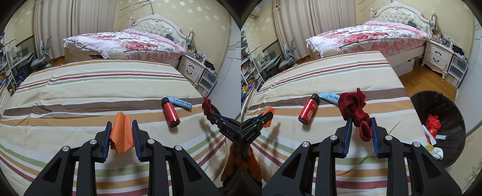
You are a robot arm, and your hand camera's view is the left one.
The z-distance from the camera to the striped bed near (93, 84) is 0.241 m.
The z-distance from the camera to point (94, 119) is 0.167 m.
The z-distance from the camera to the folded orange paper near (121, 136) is 0.099 m.
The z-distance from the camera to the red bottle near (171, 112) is 0.169 m.
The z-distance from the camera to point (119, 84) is 0.249 m.
